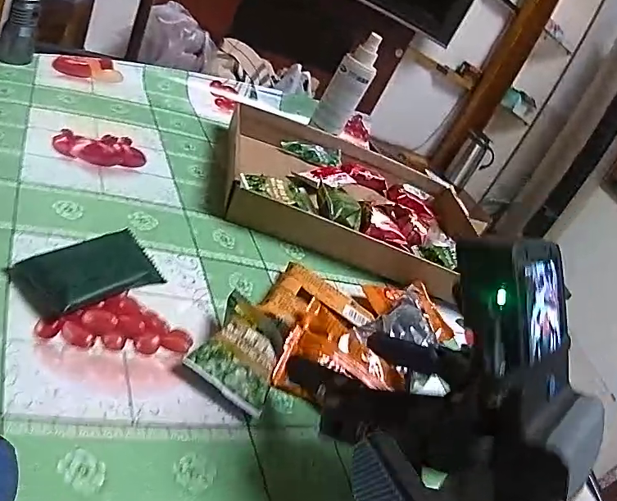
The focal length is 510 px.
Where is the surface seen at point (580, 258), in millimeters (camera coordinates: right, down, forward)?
(1615, 5, 2661)

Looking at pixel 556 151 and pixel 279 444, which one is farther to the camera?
pixel 556 151

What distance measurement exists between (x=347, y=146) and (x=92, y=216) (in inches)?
13.96

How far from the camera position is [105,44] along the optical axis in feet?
4.809

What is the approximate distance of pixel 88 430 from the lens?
215 millimetres

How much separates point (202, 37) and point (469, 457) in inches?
57.23

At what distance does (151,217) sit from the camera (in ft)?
1.227

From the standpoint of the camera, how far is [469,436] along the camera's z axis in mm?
199

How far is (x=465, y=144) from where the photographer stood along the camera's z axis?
7.949ft

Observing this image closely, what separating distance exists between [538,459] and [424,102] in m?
2.341

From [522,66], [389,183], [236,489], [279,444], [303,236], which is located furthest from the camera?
[522,66]

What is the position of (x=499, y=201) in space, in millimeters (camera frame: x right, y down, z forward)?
(1153, -306, 2870)

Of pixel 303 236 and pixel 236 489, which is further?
pixel 303 236

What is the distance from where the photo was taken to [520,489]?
0.188 m

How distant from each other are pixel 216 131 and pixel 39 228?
0.977ft

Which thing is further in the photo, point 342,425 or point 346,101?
point 346,101

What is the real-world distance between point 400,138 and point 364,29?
0.675 meters

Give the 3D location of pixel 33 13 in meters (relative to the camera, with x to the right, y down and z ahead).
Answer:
(-0.289, -0.279, 0.464)

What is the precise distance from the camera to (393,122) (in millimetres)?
2346

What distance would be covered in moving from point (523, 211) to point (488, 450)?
293.3 cm

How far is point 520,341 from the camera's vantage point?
19.5 cm

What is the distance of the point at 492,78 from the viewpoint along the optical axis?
229.2cm

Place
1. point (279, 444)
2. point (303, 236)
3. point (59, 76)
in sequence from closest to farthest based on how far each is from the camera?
point (279, 444)
point (303, 236)
point (59, 76)
